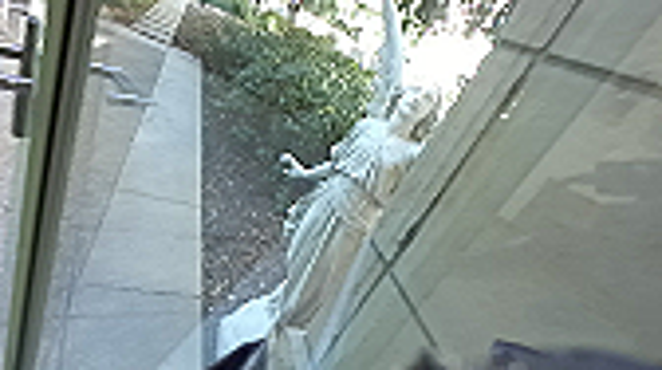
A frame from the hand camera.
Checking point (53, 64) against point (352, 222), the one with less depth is point (53, 64).
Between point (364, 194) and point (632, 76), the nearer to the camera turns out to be point (632, 76).
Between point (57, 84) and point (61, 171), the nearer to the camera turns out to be point (57, 84).
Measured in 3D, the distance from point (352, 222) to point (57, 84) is 721 millimetres.
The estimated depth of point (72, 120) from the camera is 590 millimetres.
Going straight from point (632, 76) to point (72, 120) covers 768 millimetres.
